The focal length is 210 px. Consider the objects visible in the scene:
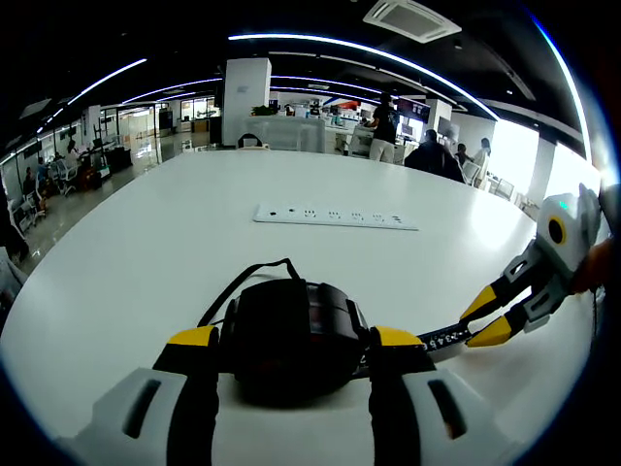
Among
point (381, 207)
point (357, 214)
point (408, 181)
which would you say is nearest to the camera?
point (357, 214)

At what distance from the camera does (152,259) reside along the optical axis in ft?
0.702

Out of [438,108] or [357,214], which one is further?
[438,108]

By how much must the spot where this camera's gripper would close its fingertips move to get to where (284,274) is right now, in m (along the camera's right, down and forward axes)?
(-0.024, -0.014, 0.109)

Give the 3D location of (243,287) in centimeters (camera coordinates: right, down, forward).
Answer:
(-6.2, 5.5, 20.1)

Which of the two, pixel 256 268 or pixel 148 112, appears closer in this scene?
pixel 256 268

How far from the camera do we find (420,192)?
55.6 centimetres

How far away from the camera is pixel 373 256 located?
0.871ft

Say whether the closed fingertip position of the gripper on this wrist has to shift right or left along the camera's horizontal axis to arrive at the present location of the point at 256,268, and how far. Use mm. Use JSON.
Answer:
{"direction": "left", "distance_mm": 54}

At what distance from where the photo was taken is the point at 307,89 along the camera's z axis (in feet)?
16.730

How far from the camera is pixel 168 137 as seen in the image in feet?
15.010

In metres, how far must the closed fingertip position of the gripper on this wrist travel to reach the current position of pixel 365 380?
0.075

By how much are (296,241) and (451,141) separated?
4.335 metres

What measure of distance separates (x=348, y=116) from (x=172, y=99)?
5.448 m

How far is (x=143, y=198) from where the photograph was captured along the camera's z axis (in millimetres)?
361

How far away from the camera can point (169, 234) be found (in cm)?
26.2

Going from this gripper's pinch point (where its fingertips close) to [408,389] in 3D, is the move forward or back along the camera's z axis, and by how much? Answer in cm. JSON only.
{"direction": "back", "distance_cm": 6.6}

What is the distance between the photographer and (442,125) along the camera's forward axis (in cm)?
275.1

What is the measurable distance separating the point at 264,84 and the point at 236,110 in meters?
0.937

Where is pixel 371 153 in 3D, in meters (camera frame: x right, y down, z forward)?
(0.947, -1.117, 2.570)

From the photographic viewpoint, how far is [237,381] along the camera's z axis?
0.120m

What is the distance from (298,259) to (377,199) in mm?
288

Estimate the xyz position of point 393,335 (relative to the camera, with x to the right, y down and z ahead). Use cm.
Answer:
(4.7, 5.2, 8.8)

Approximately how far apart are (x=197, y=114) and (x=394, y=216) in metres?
6.380

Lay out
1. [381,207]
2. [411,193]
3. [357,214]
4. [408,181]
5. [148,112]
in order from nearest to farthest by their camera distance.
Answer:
[357,214] → [381,207] → [411,193] → [408,181] → [148,112]

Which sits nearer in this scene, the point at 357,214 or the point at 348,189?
the point at 357,214

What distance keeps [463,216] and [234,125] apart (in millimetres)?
5145
